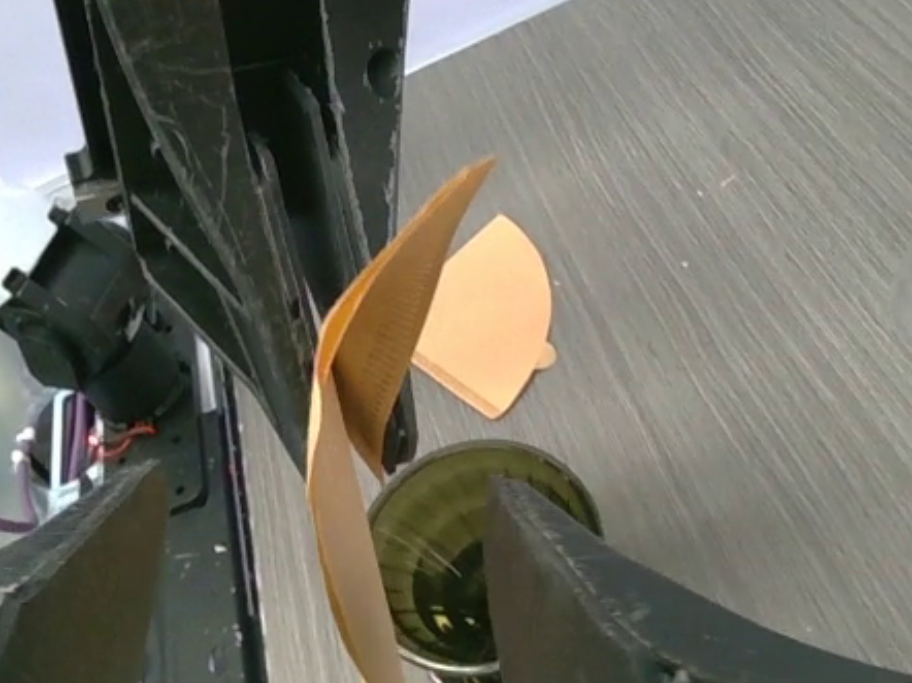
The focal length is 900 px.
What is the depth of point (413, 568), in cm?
41.4
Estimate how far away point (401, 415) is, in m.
0.192
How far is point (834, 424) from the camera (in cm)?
42.8
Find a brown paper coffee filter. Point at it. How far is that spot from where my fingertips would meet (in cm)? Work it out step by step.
Where the fingertips would meet: pixel (320, 487), depth ≈ 14.9 cm
Brown paper coffee filter: pixel (483, 351), depth ≈ 53.2 cm
Forward = object depth - fingertip depth = 53.2 - 14.9 = 38.3 cm
Right of the fingertips ≈ 8.9 cm
Down from the fingertips ≈ -3.8 cm
Distance = √(forward² + right² + down²) = √(38.3² + 8.9² + (-3.8)²) = 39.5 cm
